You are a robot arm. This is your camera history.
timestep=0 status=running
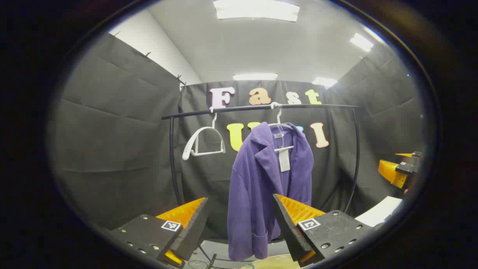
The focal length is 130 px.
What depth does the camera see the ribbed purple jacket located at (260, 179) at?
about 31.8 cm
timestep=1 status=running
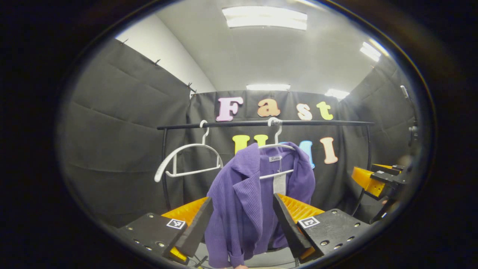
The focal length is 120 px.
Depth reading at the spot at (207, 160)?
about 106.7 cm
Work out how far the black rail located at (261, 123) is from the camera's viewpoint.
about 37.8 cm
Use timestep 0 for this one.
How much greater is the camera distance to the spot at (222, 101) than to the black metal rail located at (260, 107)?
about 85.6 cm
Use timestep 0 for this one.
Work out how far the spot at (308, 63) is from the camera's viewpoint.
about 196.8 cm
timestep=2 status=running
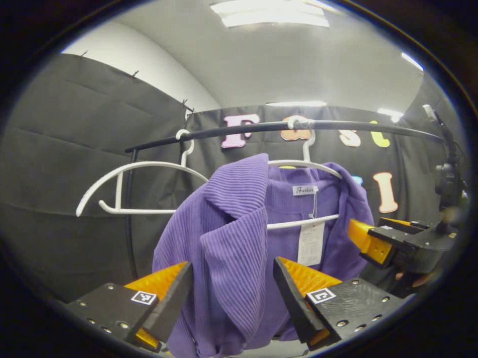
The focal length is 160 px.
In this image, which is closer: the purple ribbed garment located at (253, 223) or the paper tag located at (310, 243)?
the purple ribbed garment
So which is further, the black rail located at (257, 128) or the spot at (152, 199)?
the spot at (152, 199)
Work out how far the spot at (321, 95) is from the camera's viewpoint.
about 210.0 cm
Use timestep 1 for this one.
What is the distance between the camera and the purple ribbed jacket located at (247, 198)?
about 21.5 cm
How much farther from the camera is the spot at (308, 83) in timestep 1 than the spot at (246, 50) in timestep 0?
36.7 cm
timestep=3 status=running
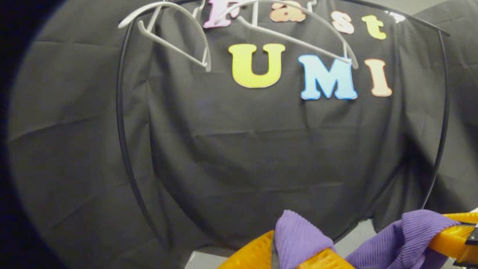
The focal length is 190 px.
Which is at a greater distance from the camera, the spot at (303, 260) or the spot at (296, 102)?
the spot at (296, 102)
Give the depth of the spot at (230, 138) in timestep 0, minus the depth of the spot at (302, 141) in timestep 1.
23.8 cm
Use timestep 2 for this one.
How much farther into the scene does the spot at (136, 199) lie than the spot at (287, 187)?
about 61.8 cm
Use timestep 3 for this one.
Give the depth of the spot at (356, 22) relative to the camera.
about 75.4 cm
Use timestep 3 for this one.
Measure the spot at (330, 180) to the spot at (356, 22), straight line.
about 112.6 cm
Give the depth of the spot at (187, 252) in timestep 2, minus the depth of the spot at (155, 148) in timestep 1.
-72.0 cm
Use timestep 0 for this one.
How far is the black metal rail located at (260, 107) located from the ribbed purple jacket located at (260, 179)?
about 29.4 cm
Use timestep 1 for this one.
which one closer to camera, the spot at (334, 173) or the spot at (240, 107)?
the spot at (334, 173)
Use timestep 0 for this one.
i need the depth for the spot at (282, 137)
about 47.4 cm
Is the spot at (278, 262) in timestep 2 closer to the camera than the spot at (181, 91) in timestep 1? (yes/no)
yes
